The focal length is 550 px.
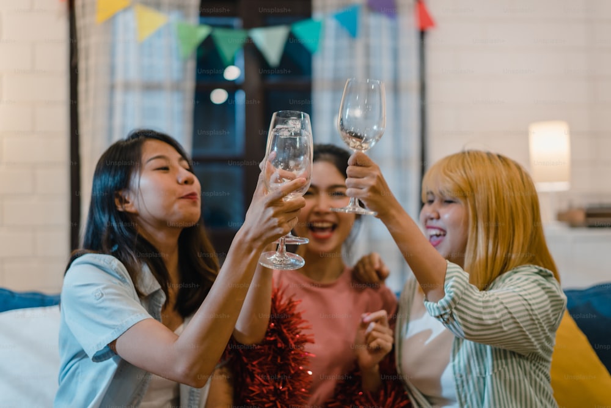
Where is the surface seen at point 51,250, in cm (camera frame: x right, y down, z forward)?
(-137, 25, 299)

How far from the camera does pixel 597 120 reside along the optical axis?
316cm

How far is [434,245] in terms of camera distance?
4.77 ft

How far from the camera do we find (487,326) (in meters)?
1.13

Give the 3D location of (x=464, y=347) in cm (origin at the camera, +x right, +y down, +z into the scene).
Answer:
(37, 34, 130)

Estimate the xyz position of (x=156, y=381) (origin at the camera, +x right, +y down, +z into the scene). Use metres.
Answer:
(-0.36, 0.43, 1.33)

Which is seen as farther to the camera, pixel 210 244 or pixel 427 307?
pixel 210 244

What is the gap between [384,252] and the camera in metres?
3.00

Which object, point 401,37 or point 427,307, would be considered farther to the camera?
point 401,37

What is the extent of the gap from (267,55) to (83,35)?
3.26 feet

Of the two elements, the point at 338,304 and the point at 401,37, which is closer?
the point at 338,304

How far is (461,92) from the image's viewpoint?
123 inches

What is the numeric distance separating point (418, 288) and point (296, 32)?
75.4 inches

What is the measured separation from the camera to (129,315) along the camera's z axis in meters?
1.09

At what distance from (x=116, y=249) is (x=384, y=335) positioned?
0.68 meters

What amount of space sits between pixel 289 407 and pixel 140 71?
2.16 meters

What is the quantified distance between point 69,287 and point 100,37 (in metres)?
2.15

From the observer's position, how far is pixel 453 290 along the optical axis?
3.60ft

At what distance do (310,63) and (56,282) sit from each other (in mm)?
1895

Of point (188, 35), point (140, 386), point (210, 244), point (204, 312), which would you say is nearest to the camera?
point (204, 312)

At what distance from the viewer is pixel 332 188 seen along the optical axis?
5.48ft

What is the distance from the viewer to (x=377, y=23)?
304 centimetres

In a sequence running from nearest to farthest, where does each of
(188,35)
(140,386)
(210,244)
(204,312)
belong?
(204,312) < (140,386) < (210,244) < (188,35)
